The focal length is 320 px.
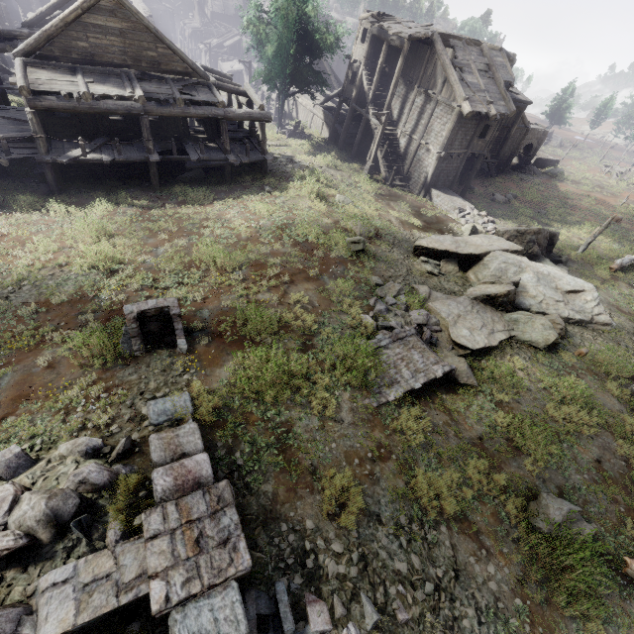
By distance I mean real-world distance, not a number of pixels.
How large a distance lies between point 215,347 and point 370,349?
446cm

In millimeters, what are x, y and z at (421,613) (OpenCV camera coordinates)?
(1840, 5224, 5582)

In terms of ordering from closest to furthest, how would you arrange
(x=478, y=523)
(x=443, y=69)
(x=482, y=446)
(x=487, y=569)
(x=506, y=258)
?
(x=487, y=569)
(x=478, y=523)
(x=482, y=446)
(x=506, y=258)
(x=443, y=69)

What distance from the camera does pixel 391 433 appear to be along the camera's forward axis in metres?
8.23

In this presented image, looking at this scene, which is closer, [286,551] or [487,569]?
[286,551]

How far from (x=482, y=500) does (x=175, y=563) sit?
22.4 ft

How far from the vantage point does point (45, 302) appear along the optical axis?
10.1m

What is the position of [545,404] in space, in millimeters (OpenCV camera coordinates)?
(7451, 2861, 10344)

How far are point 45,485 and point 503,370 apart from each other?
12.9 m

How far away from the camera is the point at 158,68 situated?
16984 mm

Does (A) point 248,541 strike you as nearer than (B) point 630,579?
Yes

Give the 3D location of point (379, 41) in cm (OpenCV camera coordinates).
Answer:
(540, -2366, 2719)

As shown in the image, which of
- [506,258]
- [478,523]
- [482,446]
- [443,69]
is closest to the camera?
[478,523]

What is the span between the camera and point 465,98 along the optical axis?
21.1 m

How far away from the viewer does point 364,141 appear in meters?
30.6

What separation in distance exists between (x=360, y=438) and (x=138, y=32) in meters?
21.3

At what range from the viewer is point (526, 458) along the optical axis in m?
8.79

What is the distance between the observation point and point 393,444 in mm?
8008

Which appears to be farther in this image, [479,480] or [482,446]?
[482,446]

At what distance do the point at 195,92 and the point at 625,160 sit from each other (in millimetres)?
82672

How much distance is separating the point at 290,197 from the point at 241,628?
1781 centimetres

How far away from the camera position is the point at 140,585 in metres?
4.25

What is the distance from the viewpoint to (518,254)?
17.1m
